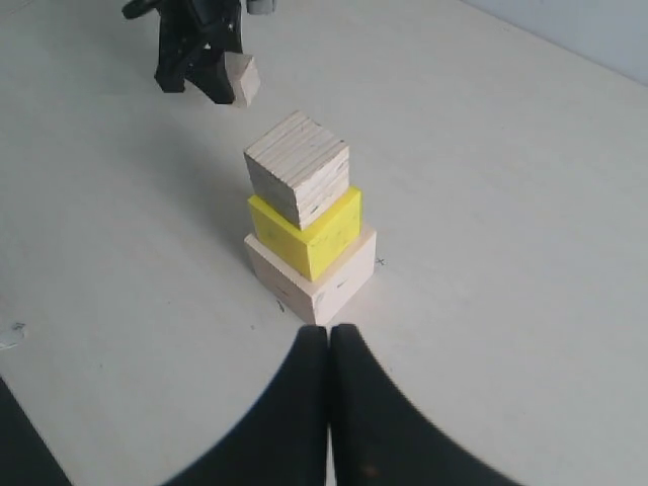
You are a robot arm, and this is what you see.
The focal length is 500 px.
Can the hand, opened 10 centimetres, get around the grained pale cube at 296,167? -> Yes
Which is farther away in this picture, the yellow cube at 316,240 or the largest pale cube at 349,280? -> largest pale cube
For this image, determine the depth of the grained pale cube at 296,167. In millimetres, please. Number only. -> 319
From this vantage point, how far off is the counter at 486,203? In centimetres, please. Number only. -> 52.5
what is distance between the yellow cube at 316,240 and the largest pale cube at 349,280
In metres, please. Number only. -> 0.101
